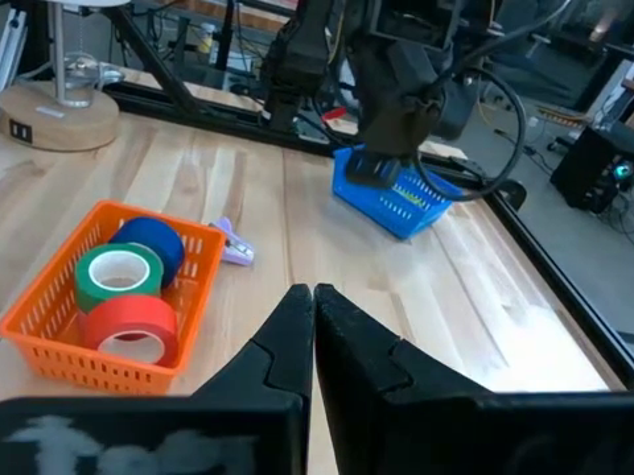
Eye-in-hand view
Question: how far away is the green tape roll seen at (x=119, y=276) from the camera in this shot
Give it in centimetres. Digits only.
Answer: 30.7

Question: Does the spot at (x=131, y=21) lie beyond 30 cm of the camera?
Answer: Yes.

Question: How much depth separates the spot at (x=267, y=256) from the spot at (x=27, y=44)? Give it in centimetres. Digits only.
Answer: 8.5

Question: Tell me whether the spot at (x=406, y=53) is closer to the camera than the spot at (x=587, y=272).
Answer: Yes.

